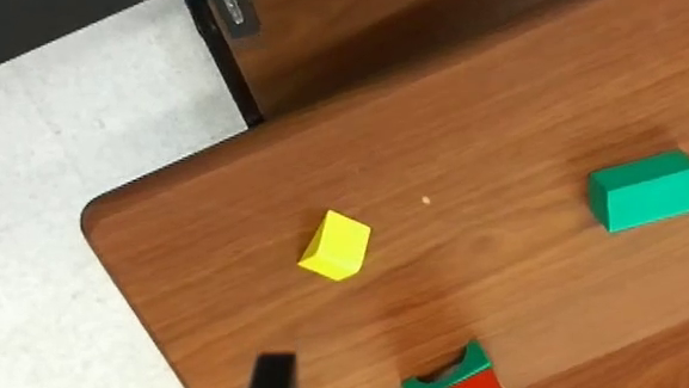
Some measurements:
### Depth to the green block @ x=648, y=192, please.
It's about 0.52 metres away.

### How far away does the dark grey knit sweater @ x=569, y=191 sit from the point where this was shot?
I can't find the dark grey knit sweater in this picture.

